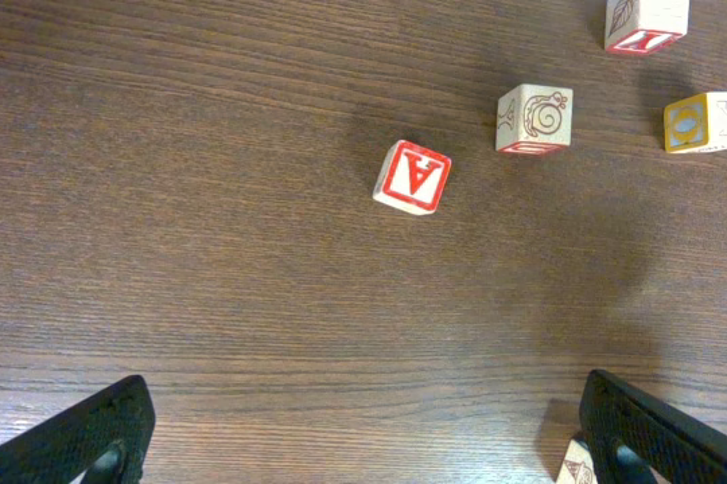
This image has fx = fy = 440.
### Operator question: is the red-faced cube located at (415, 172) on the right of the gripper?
yes

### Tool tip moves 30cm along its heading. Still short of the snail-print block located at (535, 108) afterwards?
no

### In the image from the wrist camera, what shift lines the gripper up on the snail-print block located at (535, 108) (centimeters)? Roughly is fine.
9cm to the right and 3cm up

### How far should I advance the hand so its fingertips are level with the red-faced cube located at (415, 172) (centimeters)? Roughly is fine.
15cm

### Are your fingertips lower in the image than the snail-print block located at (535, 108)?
yes

